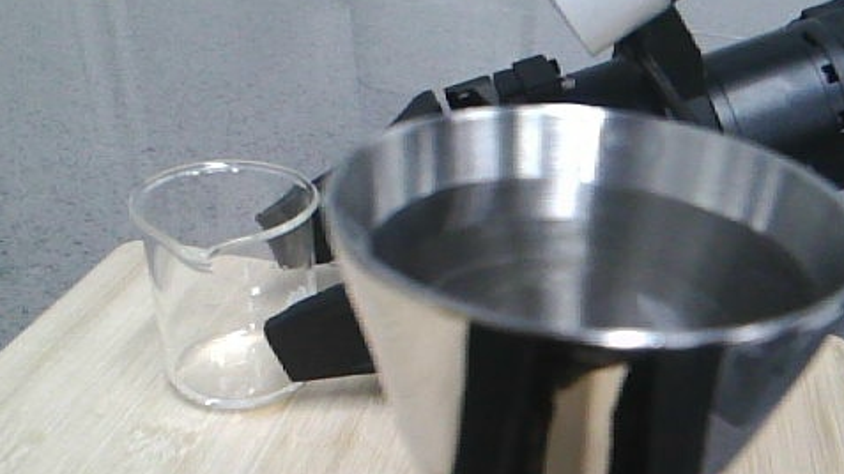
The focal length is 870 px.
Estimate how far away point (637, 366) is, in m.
0.061
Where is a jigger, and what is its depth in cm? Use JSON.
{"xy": [593, 292], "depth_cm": 9.6}
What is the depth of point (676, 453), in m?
0.072
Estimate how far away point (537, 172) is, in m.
0.096
